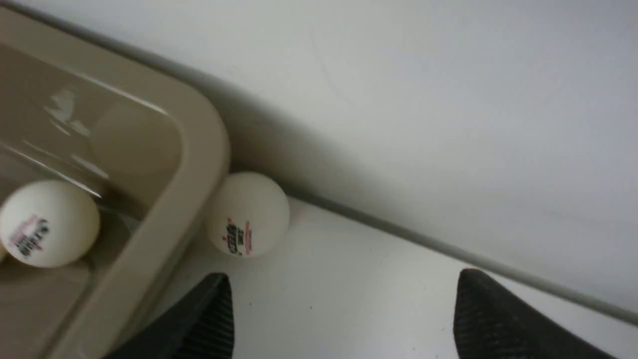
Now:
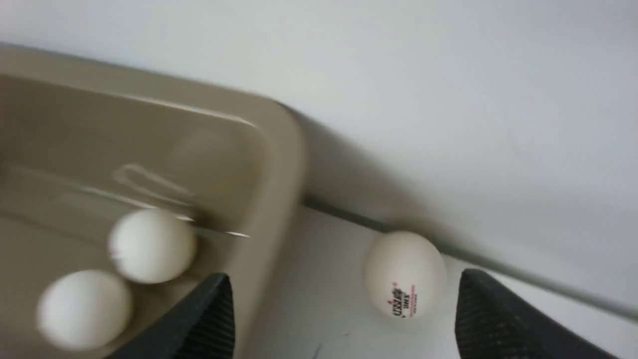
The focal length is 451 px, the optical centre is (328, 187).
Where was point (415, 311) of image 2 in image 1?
[251, 248]
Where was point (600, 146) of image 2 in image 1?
[392, 80]
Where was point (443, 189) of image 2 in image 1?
[281, 128]
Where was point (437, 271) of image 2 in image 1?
[277, 211]
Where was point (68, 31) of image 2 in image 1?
out of view
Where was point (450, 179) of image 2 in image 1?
[284, 117]
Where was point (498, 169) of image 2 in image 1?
[320, 105]
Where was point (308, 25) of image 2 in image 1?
out of view
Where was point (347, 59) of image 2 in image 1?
out of view
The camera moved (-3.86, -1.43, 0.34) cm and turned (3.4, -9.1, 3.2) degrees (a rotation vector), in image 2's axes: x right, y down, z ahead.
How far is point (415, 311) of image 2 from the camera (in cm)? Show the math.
Match in image 1: (251, 248)
Lens distortion: small
With the camera's turn undone = (251, 248) rotated by (-3.4, 9.1, -3.2) degrees = (327, 277)
Shift in x = 327 − 415 = -88 px
Pixels from centre = 327 − 328 = -1 px
Depth = (focal length × move right − pixels from centre × move ahead) / shift = (451 × (-3.86) − (-1) × 0.34) / (-88) = (-1740.86 − (-0.34)) / (-88) = -1740.52 / (-88) = 19.8 cm
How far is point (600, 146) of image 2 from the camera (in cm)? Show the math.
Match in image 1: (392, 80)
Lens distortion: small
With the camera's turn undone = (392, 80) rotated by (-3.4, 9.1, -3.2) degrees = (460, 99)
Shift in x = 460 − 600 = -140 px
Pixels from centre = 460 − 328 = 132 px
Depth = (focal length × move right − pixels from centre × move ahead) / shift = (451 × (-3.86) − 132 × 0.34) / (-140) = (-1740.86 − 44.88) / (-140) = -1785.74 / (-140) = 12.8 cm
